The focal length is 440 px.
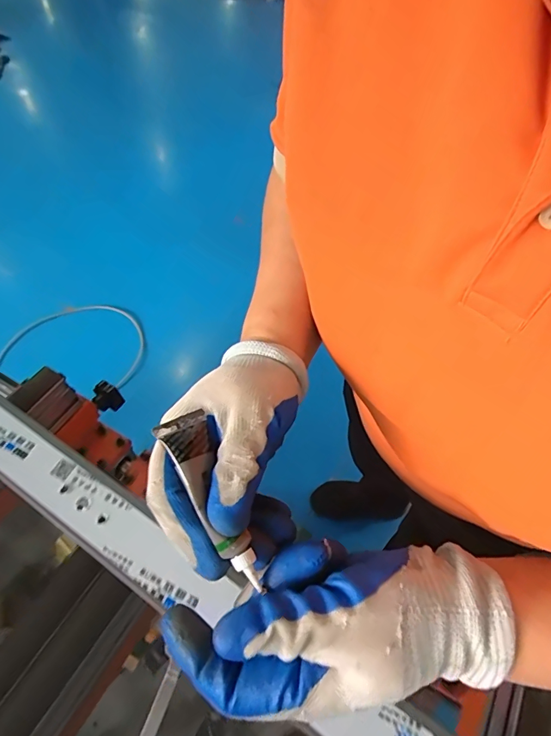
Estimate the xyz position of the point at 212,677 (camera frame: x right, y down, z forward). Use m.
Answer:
(-0.030, 0.148, 0.209)

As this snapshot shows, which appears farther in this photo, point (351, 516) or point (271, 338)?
point (351, 516)

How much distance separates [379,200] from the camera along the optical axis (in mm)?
214

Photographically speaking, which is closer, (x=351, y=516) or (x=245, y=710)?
(x=245, y=710)

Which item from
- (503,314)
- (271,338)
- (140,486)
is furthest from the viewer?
(140,486)

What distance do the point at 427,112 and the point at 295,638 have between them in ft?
0.784

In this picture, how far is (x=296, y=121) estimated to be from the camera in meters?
0.232

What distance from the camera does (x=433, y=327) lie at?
8.61 inches

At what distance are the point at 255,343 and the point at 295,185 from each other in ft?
0.319

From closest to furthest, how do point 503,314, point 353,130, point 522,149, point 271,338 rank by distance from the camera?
point 522,149, point 503,314, point 353,130, point 271,338

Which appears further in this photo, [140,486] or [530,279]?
[140,486]

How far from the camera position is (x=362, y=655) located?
0.646 ft

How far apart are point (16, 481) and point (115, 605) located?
12.6cm

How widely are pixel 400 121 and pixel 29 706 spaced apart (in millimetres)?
425

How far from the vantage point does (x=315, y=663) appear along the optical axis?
8.07 inches

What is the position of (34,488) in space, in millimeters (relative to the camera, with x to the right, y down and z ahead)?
(-194, 97, 350)

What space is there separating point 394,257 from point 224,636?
20.0 centimetres

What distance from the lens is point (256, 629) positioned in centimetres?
20.5

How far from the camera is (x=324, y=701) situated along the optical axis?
20.1 centimetres

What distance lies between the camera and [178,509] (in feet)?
0.732

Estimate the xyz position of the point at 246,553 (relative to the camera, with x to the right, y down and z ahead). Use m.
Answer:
(-0.015, 0.095, 0.225)

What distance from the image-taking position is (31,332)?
1.450 m

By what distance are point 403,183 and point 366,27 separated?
66 millimetres
